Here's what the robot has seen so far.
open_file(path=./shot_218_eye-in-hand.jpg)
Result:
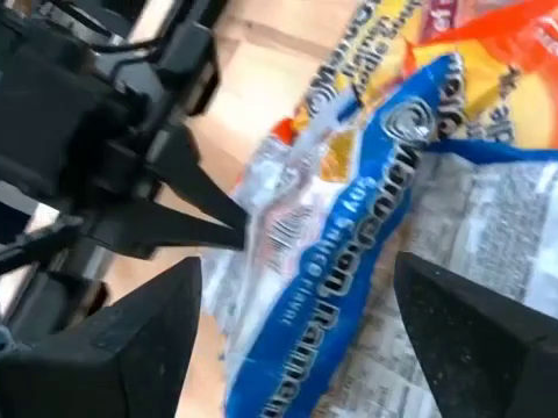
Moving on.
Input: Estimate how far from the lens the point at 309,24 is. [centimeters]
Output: ~30.1cm
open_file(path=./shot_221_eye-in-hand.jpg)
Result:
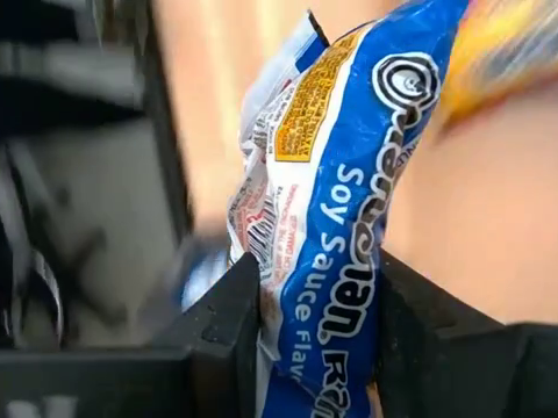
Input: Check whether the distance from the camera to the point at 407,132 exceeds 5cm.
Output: yes
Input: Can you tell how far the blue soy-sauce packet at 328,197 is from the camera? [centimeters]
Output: ~7.5cm
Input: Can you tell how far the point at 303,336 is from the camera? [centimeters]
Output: ~7.7cm
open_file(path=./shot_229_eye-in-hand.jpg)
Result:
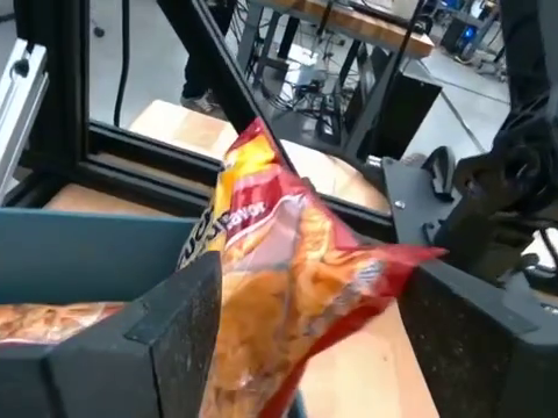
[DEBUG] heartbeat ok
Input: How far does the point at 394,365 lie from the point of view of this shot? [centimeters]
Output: ~27.0cm
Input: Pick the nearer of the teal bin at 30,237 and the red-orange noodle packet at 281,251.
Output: the red-orange noodle packet
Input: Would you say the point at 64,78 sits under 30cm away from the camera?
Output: yes
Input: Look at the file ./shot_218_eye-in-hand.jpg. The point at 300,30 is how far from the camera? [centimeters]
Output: ~30.7cm
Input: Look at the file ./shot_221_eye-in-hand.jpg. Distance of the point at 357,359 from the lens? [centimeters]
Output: ~7.9cm
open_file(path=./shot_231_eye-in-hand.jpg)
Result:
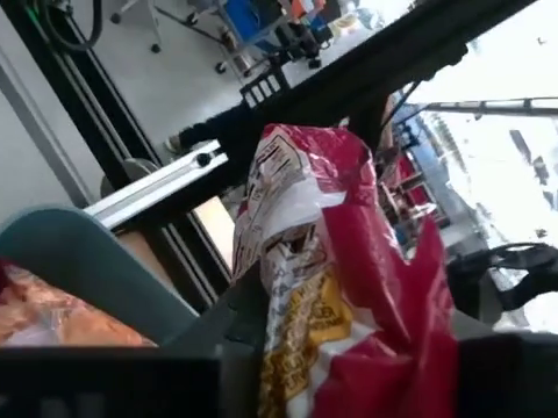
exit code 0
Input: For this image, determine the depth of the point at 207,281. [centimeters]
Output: ~37.5cm
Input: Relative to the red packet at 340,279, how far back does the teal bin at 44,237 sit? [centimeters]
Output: ~9.9cm
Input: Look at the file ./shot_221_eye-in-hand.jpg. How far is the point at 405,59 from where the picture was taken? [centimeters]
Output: ~7.7cm
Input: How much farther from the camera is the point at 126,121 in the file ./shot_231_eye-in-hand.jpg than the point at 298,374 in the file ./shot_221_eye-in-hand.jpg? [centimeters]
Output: 28.1cm
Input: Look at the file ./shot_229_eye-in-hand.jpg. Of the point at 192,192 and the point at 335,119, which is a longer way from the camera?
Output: the point at 335,119
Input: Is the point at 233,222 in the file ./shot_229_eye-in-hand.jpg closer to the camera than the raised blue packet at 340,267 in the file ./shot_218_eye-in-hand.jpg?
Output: yes
